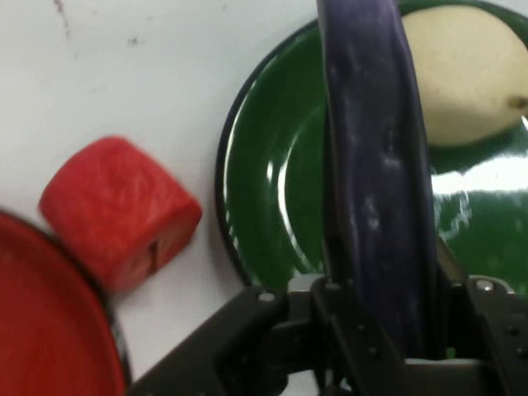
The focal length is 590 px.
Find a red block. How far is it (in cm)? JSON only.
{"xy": [121, 212], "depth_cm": 27.8}
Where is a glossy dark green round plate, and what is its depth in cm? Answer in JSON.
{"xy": [265, 183], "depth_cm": 32.4}
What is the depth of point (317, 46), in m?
0.344
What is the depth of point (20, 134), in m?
0.353
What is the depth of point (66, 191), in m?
0.282
